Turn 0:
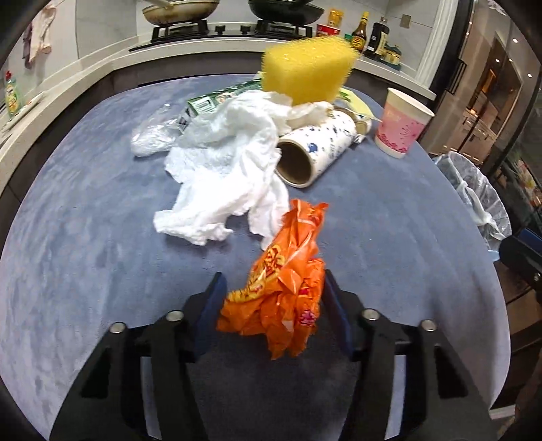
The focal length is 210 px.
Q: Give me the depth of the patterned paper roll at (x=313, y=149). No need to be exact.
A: About 15 cm
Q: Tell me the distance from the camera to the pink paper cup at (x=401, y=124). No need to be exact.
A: About 20 cm
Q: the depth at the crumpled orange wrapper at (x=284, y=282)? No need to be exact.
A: About 9 cm
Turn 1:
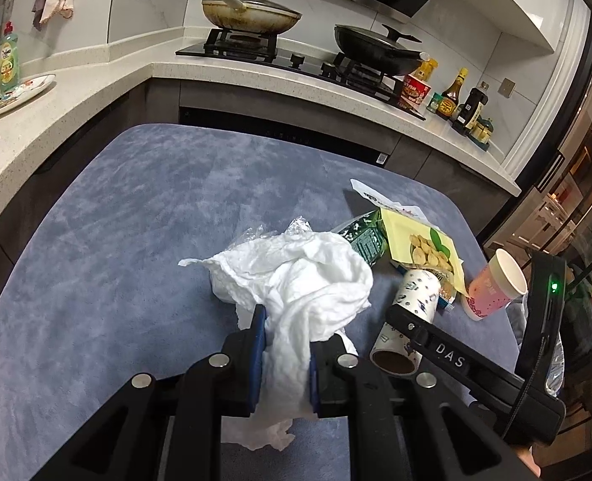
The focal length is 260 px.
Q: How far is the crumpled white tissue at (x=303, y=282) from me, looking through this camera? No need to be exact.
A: About 10 cm
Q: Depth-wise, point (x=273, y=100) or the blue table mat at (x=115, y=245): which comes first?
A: The blue table mat at (x=115, y=245)
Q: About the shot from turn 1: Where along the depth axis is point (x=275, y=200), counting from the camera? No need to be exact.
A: About 32 cm
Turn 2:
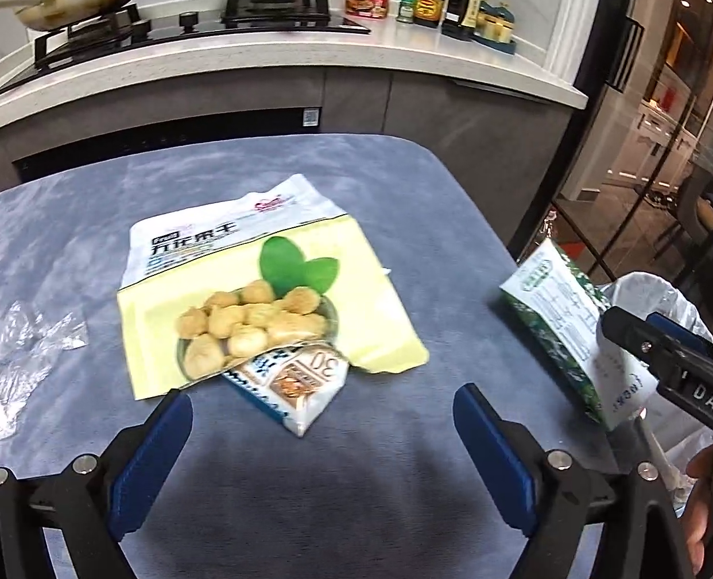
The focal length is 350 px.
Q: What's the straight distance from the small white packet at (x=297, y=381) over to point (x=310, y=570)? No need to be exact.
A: About 9 cm
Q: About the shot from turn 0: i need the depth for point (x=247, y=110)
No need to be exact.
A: About 13 cm
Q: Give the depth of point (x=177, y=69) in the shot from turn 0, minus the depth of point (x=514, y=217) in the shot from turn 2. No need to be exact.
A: -46 cm
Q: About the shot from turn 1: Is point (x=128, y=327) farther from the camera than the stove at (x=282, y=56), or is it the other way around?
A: The stove at (x=282, y=56)
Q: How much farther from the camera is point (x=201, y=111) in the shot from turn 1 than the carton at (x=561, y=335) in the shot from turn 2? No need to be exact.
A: 38 cm
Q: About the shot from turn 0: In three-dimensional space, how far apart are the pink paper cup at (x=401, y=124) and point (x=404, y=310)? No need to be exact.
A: About 21 cm
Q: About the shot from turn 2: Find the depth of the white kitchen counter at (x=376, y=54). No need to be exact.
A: About 48 cm
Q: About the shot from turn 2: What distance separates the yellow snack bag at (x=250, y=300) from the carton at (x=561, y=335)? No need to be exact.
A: About 18 cm
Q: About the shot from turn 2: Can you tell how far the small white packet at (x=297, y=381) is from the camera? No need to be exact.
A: About 16 cm
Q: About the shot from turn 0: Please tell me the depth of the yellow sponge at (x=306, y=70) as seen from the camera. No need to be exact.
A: About 12 cm
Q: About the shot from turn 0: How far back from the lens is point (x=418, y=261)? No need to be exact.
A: About 15 cm
